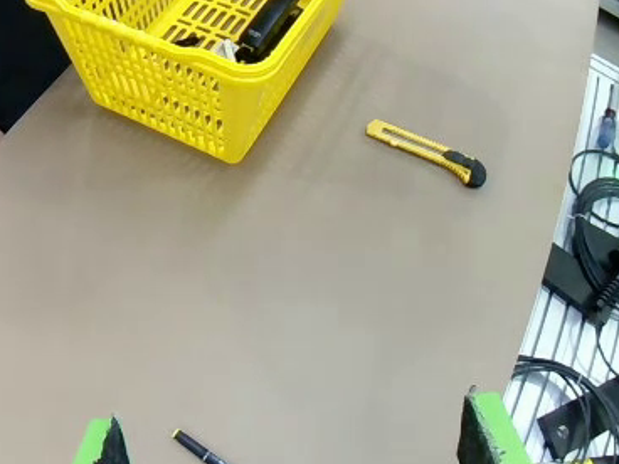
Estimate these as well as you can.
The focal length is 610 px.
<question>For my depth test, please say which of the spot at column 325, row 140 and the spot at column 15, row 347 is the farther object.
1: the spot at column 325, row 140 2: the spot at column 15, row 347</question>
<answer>1</answer>
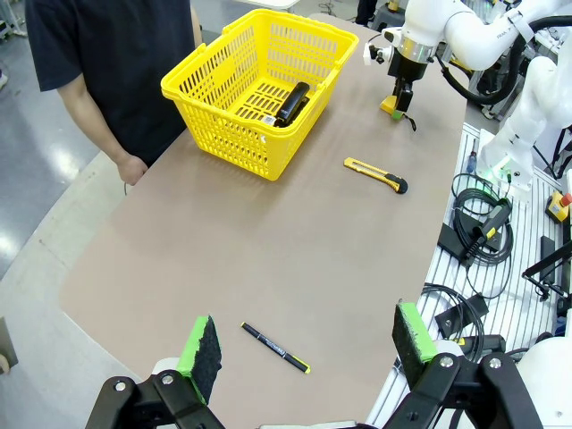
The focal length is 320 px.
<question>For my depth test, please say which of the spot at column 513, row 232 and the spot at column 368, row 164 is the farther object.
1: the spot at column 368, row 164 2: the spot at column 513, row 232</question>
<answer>2</answer>
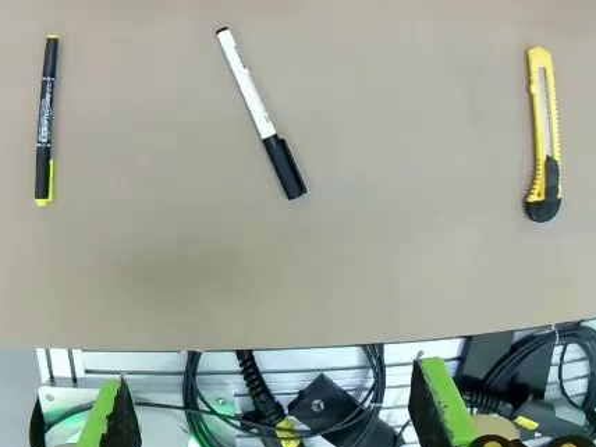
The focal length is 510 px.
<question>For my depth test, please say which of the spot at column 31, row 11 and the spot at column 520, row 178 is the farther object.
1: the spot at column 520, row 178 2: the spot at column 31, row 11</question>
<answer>1</answer>
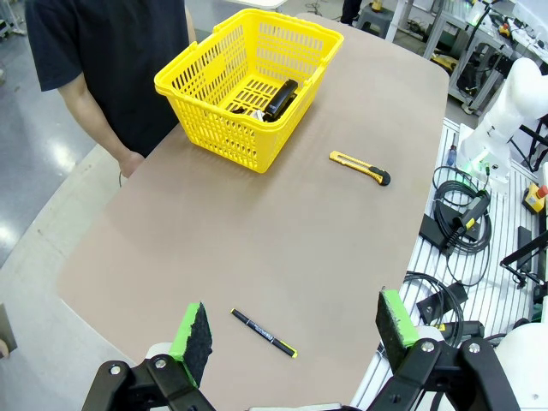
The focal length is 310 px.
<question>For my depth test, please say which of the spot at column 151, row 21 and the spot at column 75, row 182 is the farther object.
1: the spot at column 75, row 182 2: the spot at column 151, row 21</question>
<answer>1</answer>
